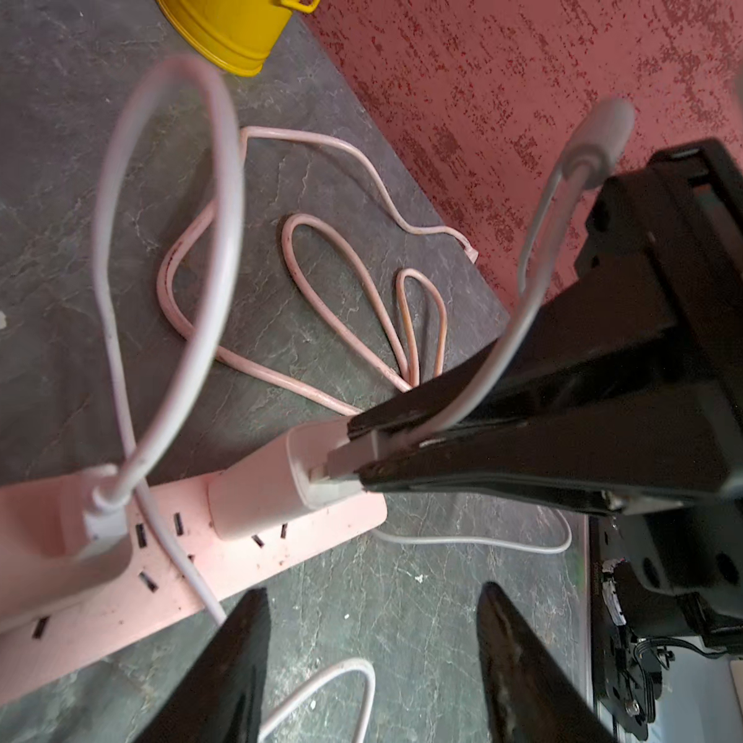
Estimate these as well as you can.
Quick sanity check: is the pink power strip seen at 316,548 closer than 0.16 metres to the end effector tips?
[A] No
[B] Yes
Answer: B
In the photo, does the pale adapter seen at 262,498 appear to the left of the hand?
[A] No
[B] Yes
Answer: B
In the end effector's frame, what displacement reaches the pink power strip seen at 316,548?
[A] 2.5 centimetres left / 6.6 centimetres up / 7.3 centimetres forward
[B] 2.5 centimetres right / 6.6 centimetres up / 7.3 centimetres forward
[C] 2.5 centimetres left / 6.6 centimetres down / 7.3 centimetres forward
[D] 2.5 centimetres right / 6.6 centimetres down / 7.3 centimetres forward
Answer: C
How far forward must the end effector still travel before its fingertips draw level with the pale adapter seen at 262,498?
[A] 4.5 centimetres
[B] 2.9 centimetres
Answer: A
